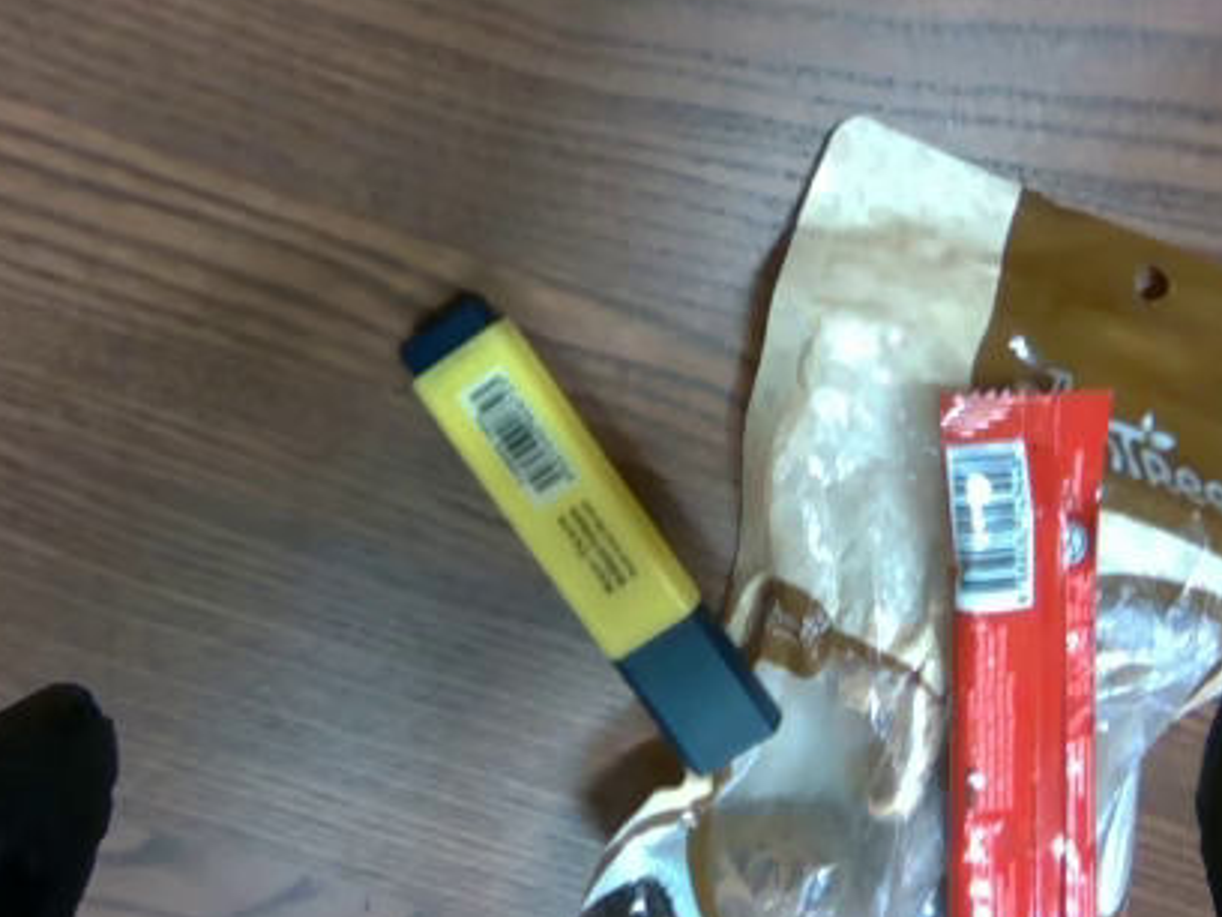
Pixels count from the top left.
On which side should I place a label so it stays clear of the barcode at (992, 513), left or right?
left
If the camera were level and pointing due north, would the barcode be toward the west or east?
east
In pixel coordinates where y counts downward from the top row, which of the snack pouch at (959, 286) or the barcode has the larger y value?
the barcode
